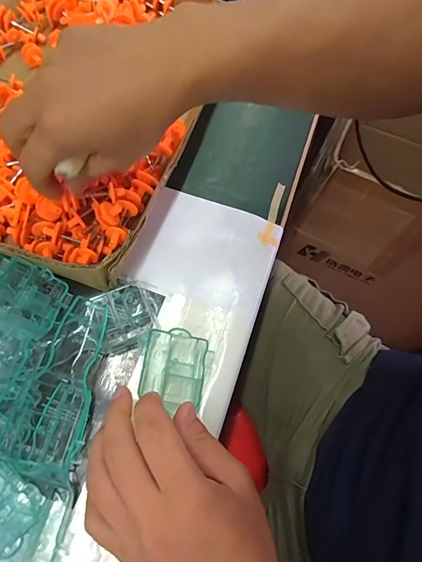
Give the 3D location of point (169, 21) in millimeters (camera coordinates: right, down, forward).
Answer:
(-26, -151, 212)

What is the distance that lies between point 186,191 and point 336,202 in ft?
1.396

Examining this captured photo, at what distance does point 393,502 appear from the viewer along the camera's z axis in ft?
0.968

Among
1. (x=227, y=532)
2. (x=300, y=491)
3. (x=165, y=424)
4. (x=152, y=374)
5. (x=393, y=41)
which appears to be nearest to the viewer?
(x=227, y=532)

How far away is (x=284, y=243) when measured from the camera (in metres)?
0.876

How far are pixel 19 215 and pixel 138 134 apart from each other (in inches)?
5.49

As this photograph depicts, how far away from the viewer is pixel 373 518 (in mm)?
291

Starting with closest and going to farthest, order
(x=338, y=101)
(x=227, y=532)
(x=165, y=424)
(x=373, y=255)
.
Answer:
(x=227, y=532), (x=165, y=424), (x=338, y=101), (x=373, y=255)

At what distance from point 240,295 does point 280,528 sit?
9.50 inches

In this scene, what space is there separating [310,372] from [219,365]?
0.190 metres

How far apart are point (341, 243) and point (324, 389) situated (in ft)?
1.408

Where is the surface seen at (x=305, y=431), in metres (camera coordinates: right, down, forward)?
(0.105, 0.175, 0.408)

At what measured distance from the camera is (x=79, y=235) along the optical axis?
1.031ft

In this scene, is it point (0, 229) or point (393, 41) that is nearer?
point (393, 41)

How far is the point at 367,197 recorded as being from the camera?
67.1 centimetres

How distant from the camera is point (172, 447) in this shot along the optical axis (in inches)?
7.52

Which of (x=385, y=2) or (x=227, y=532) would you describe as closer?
(x=227, y=532)

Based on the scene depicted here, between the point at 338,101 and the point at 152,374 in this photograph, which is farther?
the point at 152,374

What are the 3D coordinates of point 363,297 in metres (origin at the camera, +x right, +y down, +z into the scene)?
(0.351, 0.045, 0.874)

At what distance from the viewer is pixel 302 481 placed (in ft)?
1.183

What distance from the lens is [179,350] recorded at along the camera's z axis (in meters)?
0.300

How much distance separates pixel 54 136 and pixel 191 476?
21.6 centimetres

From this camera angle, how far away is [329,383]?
424 millimetres
